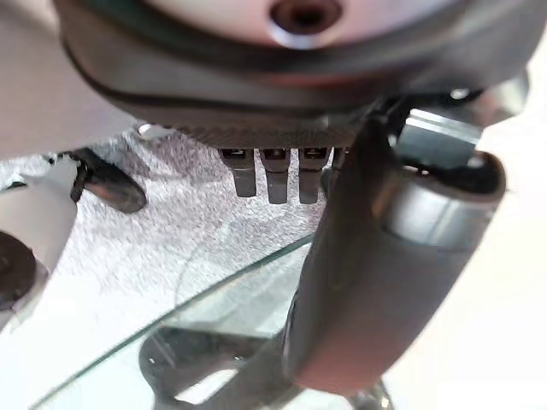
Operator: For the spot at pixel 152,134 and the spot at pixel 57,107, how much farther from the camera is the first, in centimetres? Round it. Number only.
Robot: 36
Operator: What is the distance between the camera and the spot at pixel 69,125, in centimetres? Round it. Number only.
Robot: 17
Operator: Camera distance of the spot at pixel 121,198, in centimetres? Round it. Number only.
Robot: 53
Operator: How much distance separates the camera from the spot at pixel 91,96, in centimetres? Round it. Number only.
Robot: 15
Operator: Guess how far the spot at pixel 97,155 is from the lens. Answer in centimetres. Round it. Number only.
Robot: 51
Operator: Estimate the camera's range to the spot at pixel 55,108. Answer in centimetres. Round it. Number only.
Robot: 15
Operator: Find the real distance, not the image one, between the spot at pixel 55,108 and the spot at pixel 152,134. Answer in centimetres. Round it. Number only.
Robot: 40
